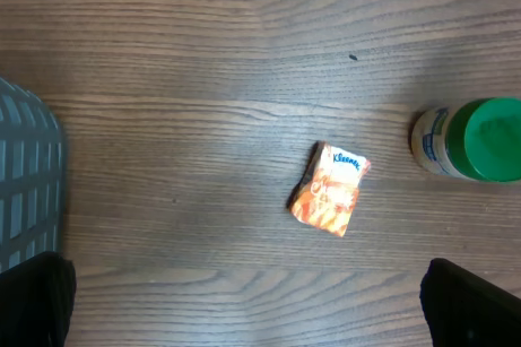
> Split the photo with one vertical cut so the jar seen at (482,140) and the tissue pack seen at (331,189) land in different parts: is the jar seen at (482,140) in the left or right part?
right
> In the camera image, which one lacks the other on its left side: the tissue pack seen at (331,189) or the jar seen at (482,140)?
the tissue pack
